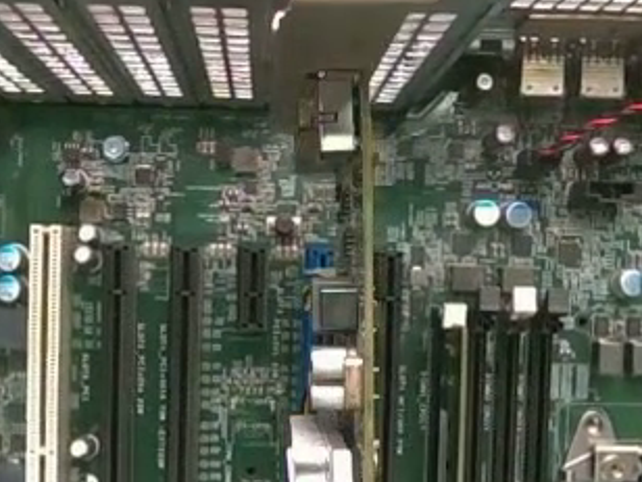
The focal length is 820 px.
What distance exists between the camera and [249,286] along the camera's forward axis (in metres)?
0.245

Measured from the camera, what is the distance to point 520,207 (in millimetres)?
254

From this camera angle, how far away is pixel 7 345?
0.244m

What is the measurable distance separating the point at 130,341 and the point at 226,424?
0.039m

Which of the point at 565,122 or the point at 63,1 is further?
the point at 565,122

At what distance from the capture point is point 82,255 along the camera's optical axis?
24.1cm

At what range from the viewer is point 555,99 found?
0.828 feet

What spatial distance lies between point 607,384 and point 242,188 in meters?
0.130

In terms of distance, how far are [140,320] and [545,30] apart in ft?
0.478

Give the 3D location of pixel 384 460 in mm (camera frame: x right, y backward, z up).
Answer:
(20, -254, -68)

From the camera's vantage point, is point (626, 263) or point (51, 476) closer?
point (51, 476)

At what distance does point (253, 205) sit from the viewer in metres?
0.255

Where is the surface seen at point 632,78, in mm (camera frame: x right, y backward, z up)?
(93, -253, 48)

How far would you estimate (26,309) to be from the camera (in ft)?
0.800

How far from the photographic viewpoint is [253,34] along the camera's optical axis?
0.181 meters

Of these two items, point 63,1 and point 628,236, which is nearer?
point 63,1

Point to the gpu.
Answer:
(334, 474)

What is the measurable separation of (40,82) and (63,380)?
87mm
